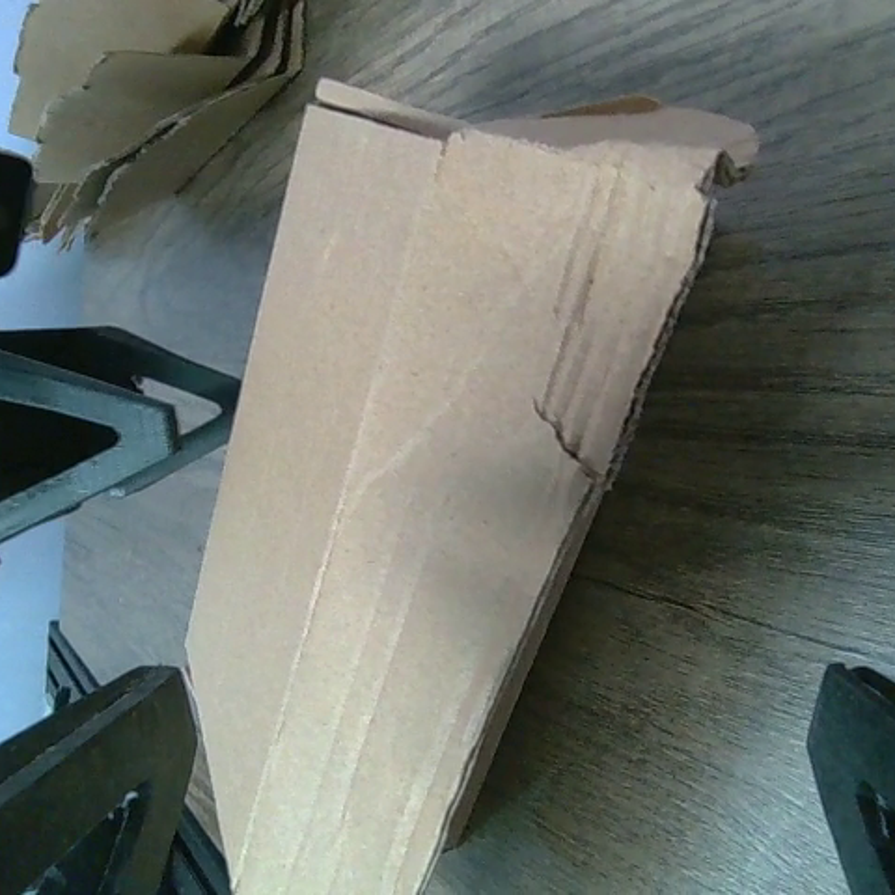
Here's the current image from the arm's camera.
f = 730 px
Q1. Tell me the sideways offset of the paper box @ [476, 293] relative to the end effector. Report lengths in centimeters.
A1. left by 0.4

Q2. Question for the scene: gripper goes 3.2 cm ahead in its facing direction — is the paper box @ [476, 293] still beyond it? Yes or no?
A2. Yes.

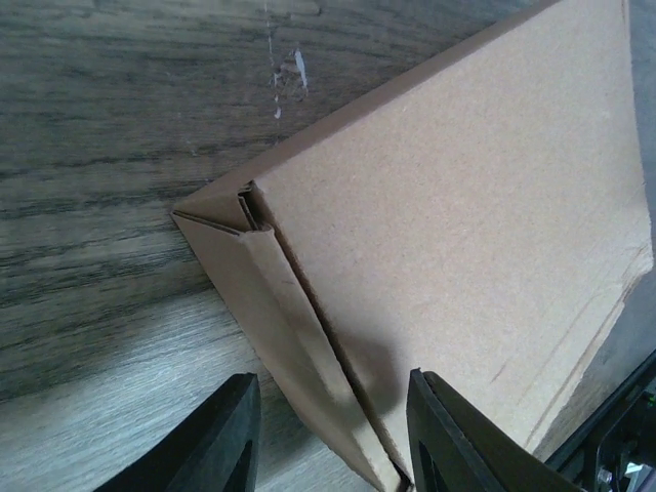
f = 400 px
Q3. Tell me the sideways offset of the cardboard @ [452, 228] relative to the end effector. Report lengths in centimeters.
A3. right by 3.1

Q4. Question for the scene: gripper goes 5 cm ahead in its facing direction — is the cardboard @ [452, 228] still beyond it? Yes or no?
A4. No.

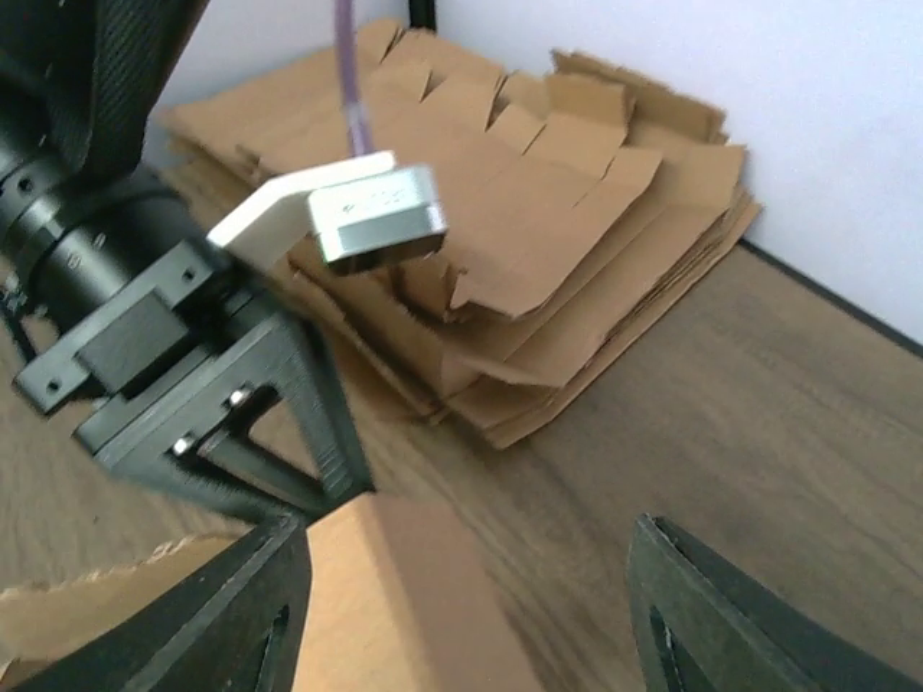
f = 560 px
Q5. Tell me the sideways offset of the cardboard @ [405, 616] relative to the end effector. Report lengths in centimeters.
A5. left by 1.4

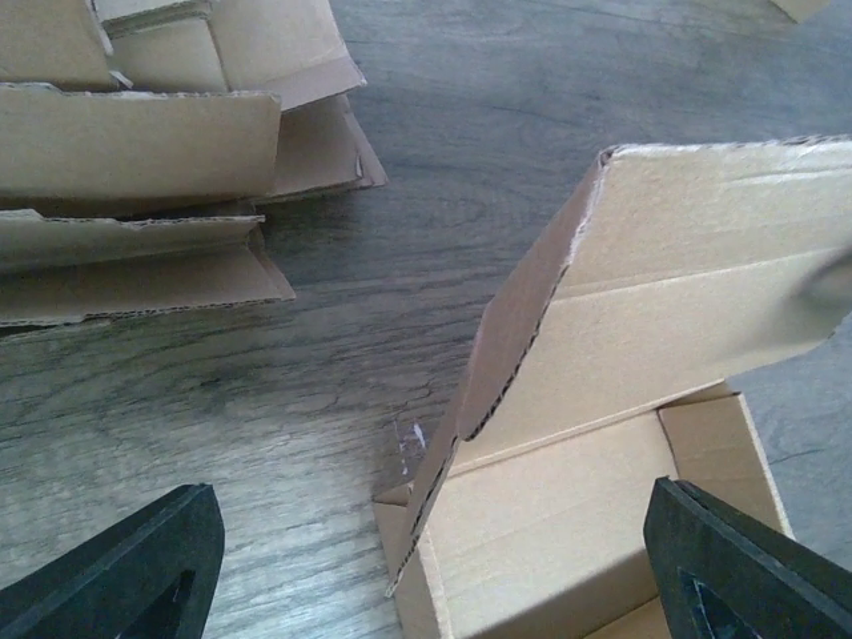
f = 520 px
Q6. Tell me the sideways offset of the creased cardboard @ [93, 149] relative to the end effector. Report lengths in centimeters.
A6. left by 10.1

